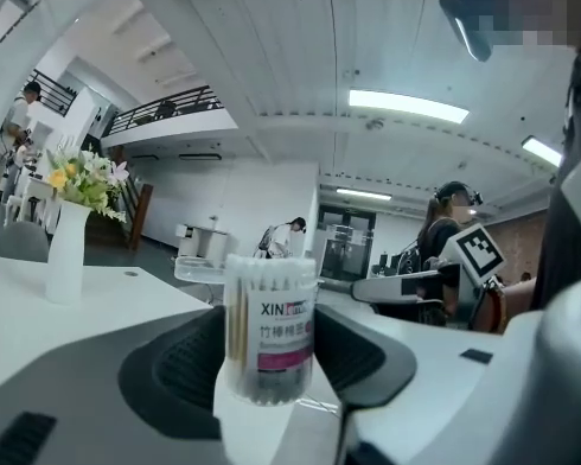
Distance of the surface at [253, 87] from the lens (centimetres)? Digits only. 184.9
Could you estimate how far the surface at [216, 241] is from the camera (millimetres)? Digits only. 3257
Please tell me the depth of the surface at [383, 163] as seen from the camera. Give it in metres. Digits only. 3.132
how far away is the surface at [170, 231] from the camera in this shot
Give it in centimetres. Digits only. 386.9
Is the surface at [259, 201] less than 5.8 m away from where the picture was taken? yes
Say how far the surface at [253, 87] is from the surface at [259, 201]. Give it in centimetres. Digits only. 215.2
